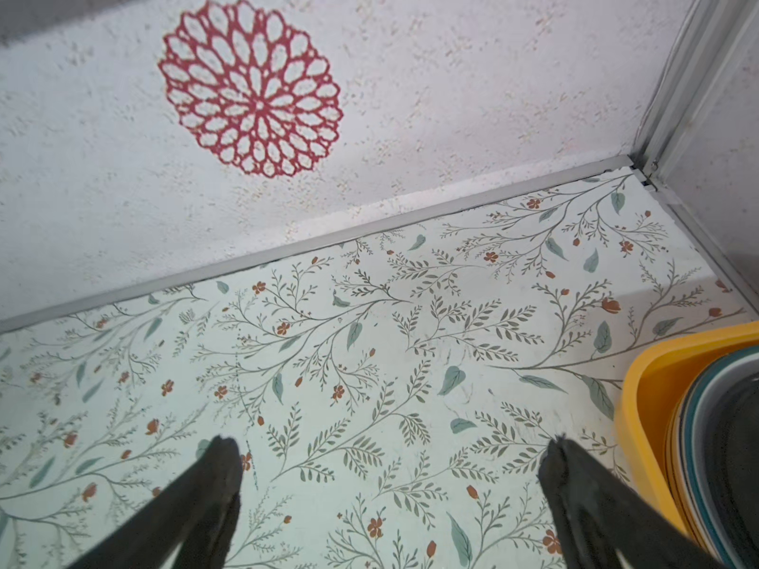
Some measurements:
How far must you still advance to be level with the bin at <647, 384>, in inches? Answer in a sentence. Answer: Depth-wise, along the approach, the bin at <647, 384> lies in front of the fingers by 4.3 inches.
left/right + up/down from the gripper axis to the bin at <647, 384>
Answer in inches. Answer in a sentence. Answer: In the end effector's frame, pointing the fingers straight at the bin at <647, 384> calls for a shift of 7.1 inches to the right and 3.2 inches down.
